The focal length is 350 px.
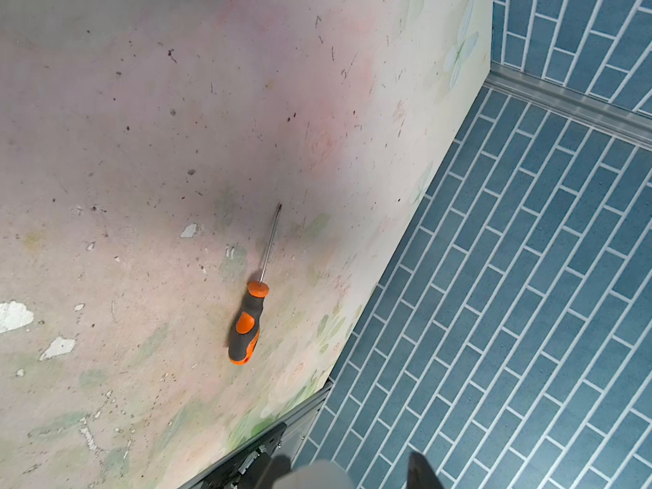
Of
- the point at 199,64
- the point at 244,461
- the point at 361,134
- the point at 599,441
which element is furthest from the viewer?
the point at 599,441

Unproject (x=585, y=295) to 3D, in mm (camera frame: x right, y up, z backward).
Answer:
(492, -91, -620)

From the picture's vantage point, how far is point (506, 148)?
0.705 meters

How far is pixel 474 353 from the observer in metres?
0.695

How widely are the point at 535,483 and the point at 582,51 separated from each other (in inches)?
28.44

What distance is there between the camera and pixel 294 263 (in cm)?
38.5

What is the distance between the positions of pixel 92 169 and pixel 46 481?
208mm

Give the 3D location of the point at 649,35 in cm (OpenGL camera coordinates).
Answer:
(42.5, 25.5, -44.9)

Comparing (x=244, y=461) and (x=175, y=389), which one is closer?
(x=175, y=389)

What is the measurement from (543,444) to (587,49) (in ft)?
2.130

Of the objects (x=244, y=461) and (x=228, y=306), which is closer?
(x=228, y=306)

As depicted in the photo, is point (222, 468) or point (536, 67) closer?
point (222, 468)

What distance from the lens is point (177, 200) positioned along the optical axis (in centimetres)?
22.1

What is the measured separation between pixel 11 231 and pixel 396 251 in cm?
69.8

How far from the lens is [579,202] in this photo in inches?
25.16

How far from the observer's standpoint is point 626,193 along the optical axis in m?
0.608

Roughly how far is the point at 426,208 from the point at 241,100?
0.608m

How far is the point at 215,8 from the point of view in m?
0.189

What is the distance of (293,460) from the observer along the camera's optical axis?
0.851 metres

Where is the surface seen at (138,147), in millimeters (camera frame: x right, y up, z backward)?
(-96, 46, -188)

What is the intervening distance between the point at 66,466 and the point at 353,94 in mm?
353

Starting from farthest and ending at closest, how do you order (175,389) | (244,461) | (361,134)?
1. (244,461)
2. (361,134)
3. (175,389)

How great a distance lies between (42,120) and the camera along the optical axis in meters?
0.151
